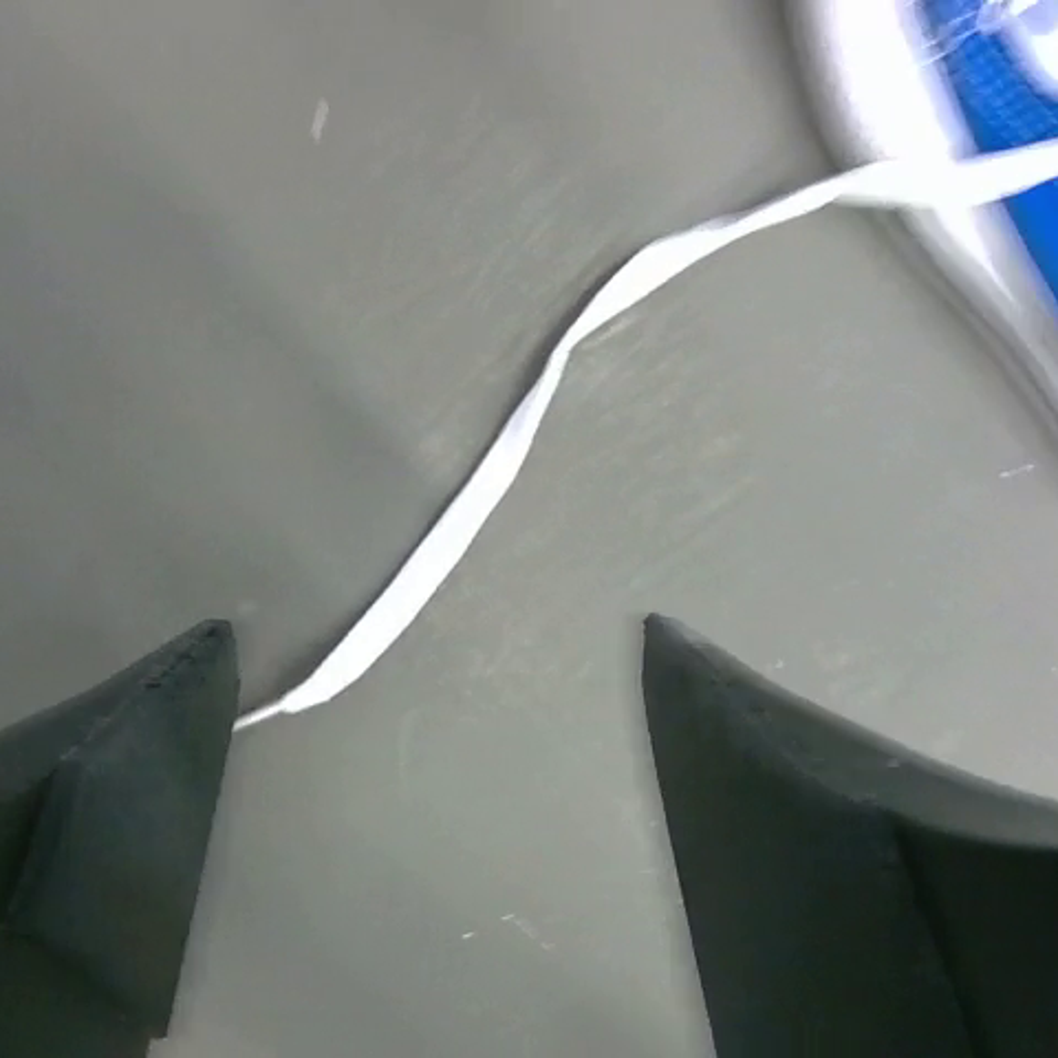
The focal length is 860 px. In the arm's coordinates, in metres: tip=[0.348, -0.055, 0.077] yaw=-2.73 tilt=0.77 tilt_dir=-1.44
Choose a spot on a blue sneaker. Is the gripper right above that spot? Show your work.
Blue sneaker: at (920, 78)
Going straight down, the gripper lands at: (374, 574)
Gap right in the picture ≈ 0.125 m
Gap up in the picture ≈ 0.114 m
Picture right, in the arm's axes = (cos(yaw), sin(yaw)) = (cos(-2.73), sin(-2.73)) = (-0.916, -0.400)
Picture up, in the arm's axes = (-sin(yaw), cos(yaw)) = (0.400, -0.916)
Move = gap right · picture right + gap up · picture up = 0.125 · (-0.916, -0.400) + 0.114 · (0.400, -0.916) = (-0.069, -0.154) m
Goal = tip + move = (0.348, -0.055) + (-0.069, -0.154) = (0.279, -0.209) m
Length of the move = √((-0.069)² + (-0.154)²) = 0.169 m
Lined up (within 0.02 m)? 0.169 ≥ 0.02, so no
